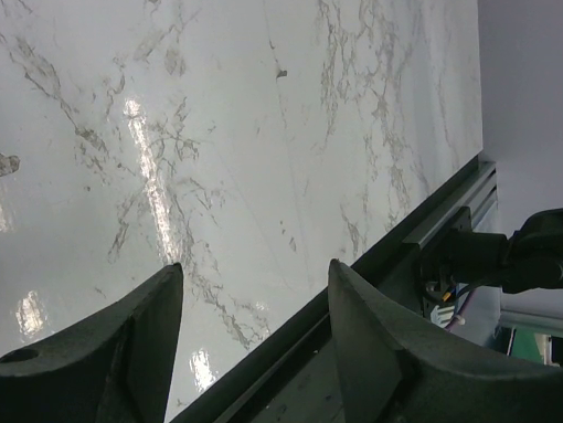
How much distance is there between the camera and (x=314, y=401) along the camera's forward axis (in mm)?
312

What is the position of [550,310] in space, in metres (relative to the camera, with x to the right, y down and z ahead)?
(0.480, 0.178, 0.788)

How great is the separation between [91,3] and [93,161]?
6.4 cm

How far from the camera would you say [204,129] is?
0.223 m

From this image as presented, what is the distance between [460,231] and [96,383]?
522 mm

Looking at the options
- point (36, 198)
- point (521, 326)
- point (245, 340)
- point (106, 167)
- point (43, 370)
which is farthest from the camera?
point (521, 326)

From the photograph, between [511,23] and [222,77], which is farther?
[511,23]

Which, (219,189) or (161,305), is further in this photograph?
(219,189)

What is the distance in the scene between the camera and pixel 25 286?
154 millimetres

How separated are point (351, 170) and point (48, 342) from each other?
296 millimetres

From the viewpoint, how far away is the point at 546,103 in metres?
0.692

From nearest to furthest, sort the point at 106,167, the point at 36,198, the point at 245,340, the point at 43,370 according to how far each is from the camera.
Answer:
the point at 43,370, the point at 36,198, the point at 106,167, the point at 245,340

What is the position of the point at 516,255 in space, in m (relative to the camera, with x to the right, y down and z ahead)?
(0.245, 0.046, 0.462)

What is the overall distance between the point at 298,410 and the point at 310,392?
1.7 centimetres

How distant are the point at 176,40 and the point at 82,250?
10.8 cm

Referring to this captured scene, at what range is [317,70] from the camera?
0.307m

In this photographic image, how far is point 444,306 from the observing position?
0.504m

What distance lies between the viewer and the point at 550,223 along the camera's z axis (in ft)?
1.504

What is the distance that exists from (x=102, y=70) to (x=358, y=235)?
24.7cm

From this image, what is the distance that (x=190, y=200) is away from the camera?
21.7 cm

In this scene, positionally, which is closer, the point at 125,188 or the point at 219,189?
the point at 125,188

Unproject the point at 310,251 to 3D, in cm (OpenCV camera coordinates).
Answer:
(2.0, 2.8, 30.7)

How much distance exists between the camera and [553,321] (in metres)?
0.789
